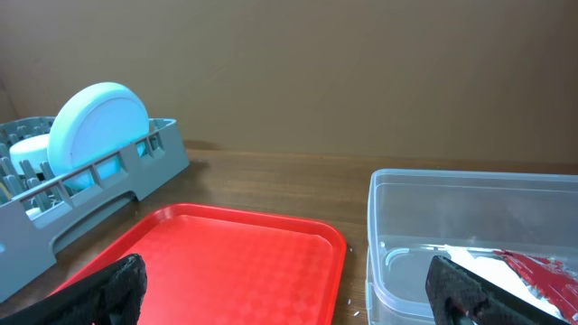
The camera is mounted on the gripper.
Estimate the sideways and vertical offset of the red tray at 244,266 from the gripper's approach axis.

left 5.2 cm, down 18.9 cm

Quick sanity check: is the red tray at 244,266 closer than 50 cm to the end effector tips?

yes

